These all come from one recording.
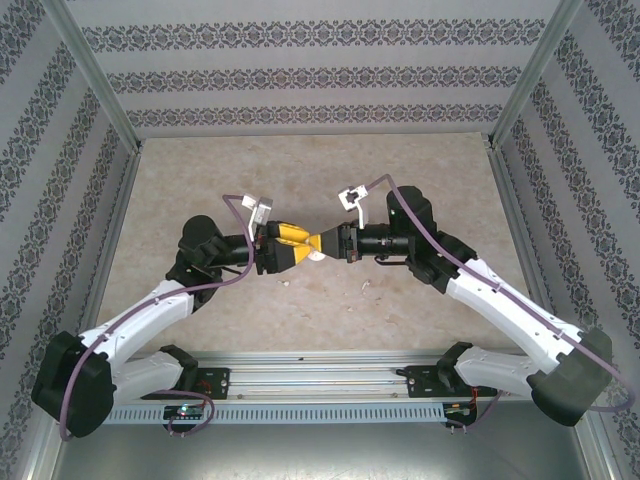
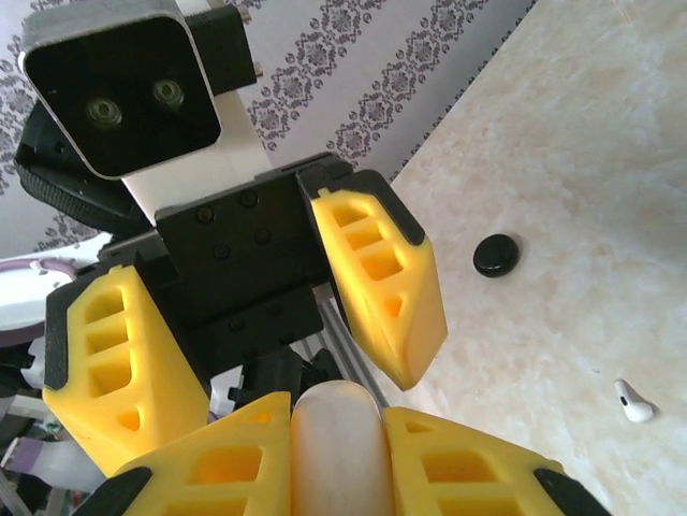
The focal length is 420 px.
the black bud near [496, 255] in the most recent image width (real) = 47 mm.
